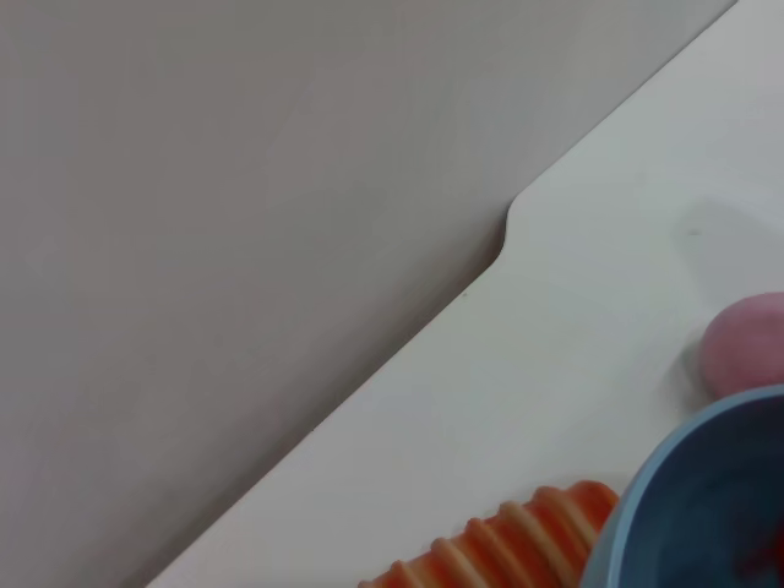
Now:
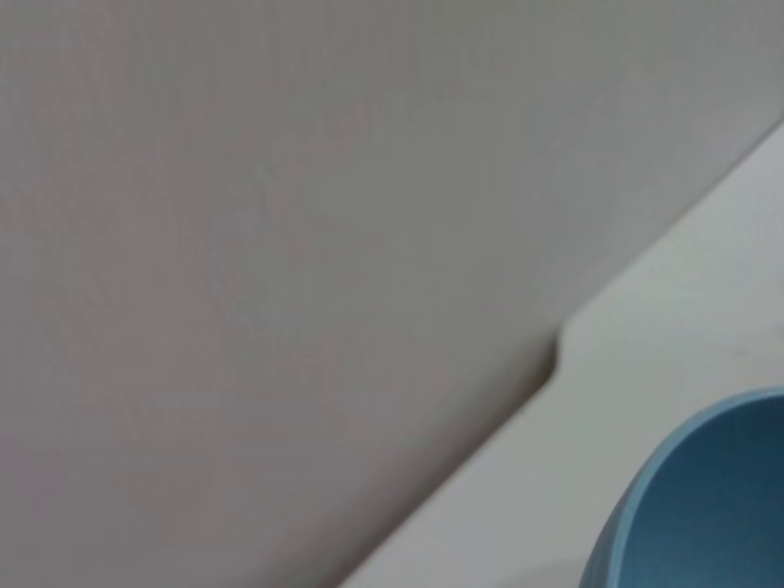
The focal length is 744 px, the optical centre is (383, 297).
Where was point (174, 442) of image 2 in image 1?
[73, 338]
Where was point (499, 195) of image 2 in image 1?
[448, 58]
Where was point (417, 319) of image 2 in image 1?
[354, 199]
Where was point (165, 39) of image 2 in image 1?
out of view
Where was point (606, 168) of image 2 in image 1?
[574, 27]
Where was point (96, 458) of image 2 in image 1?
out of view
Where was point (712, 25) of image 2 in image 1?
out of view
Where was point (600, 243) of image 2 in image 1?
[565, 112]
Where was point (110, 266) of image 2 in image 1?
out of view
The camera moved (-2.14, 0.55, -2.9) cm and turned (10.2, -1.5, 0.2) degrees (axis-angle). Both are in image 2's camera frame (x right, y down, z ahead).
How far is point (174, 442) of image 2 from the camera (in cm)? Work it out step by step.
Match in image 1: (73, 338)
Lens distortion: small
With the camera's turn undone = (73, 338) rotated by (-10.2, 1.5, -0.2) degrees = (88, 474)
Parallax in x = 88 − 174 = -86 px
Pixels from centre = 88 − 383 = -295 px
Depth = (focal length × move right − pixels from centre × move ahead) / parallax = (744 × (-2.14) − (-295) × (-2.9)) / (-86) = (-1592.16 − 855.5) / (-86) = -2447.66 / (-86) = 28.5 cm
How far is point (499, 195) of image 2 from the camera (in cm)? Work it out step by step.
Match in image 1: (448, 58)
Lens distortion: small
With the camera's turn undone = (448, 58) rotated by (-10.2, 1.5, -0.2) degrees = (464, 197)
Parallax in x = 464 − 499 = -35 px
Pixels from centre = 464 − 383 = 81 px
Depth = (focal length × move right − pixels from centre × move ahead) / parallax = (744 × (-2.14) − 81 × (-2.9)) / (-35) = (-1592.16 − (-234.9)) / (-35) = -1357.26 / (-35) = 38.8 cm
